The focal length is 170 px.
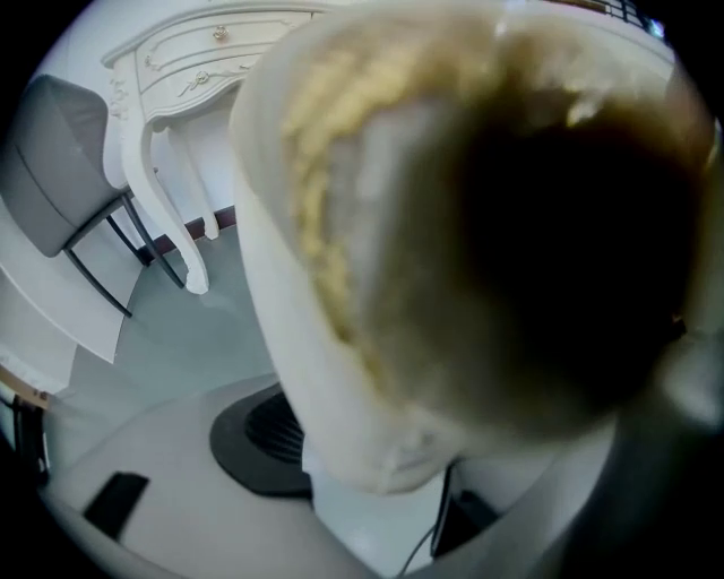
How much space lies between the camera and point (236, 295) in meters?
0.472

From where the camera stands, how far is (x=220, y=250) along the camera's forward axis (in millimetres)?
586

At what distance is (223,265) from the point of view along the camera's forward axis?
1.771 ft

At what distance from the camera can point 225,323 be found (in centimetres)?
41.1

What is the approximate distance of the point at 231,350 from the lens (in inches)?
14.75

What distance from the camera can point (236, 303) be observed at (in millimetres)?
455

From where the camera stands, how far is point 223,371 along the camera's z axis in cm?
34.2

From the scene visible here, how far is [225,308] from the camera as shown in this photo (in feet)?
1.446

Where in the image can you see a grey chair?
(57,169)

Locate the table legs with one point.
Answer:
[157,205]
